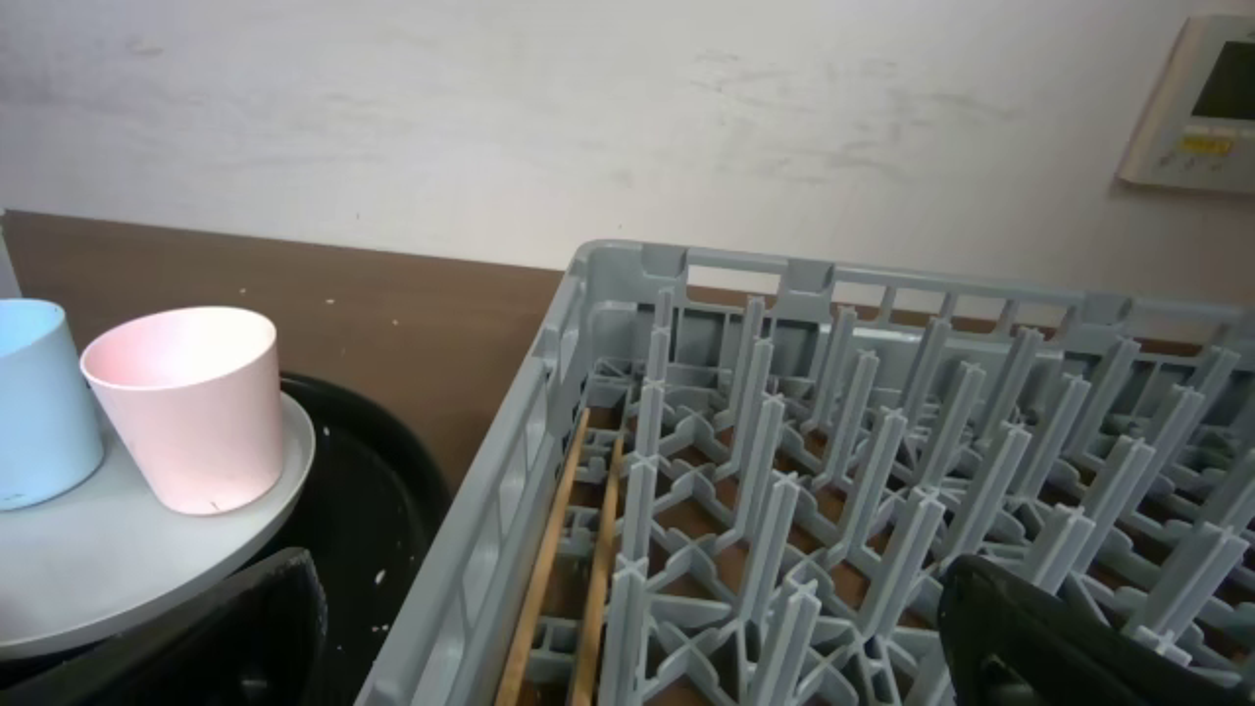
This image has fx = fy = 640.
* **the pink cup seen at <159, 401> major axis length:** 3.9 in
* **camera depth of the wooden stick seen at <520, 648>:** 9.8 in
